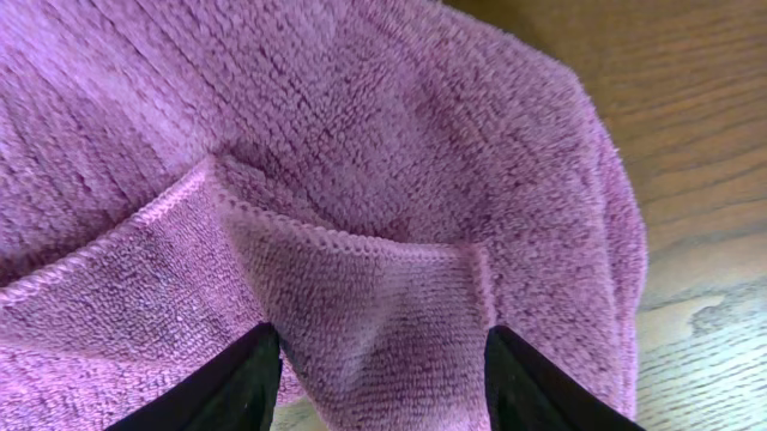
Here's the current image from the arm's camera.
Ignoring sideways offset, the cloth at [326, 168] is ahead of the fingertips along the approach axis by 0.044 meters.
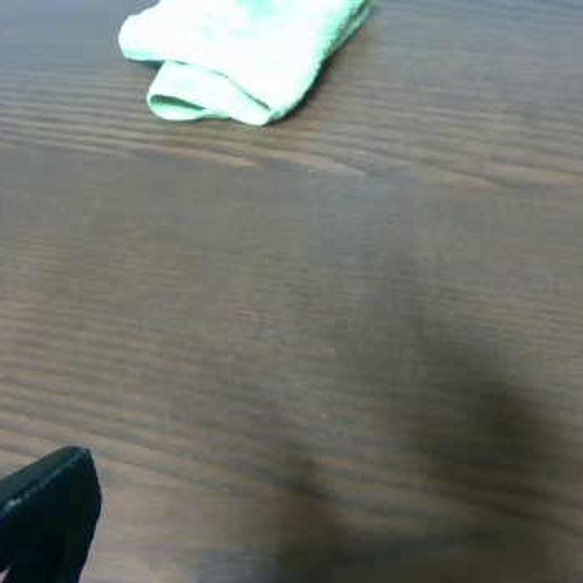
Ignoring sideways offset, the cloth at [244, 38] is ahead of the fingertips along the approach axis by 0.302 meters.
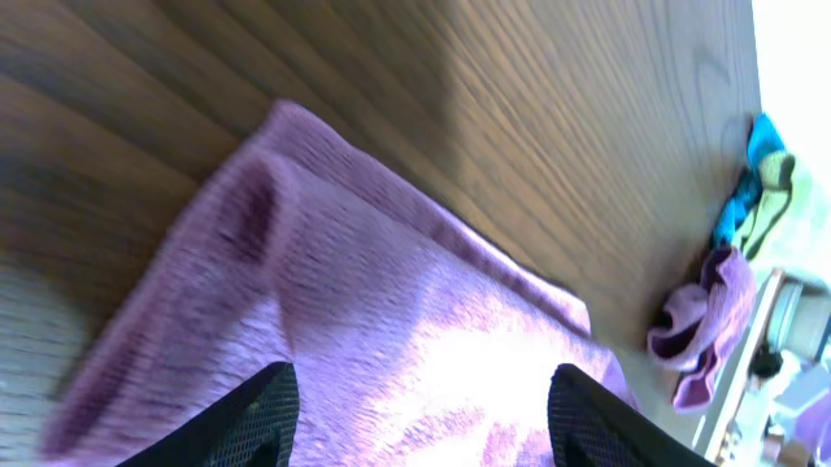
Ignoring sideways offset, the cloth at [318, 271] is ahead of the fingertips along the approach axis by 0.039 meters.
